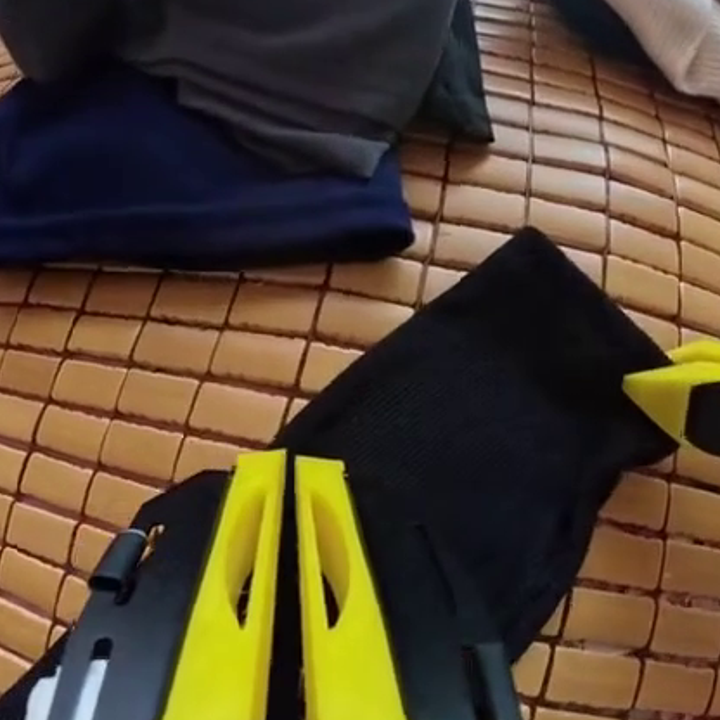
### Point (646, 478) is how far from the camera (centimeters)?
~16.9 cm

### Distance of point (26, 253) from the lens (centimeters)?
~20.7 cm

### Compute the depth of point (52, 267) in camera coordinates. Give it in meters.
~0.220 m

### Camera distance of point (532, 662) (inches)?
~5.7 in

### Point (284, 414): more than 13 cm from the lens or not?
Yes

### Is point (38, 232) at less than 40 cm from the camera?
Yes

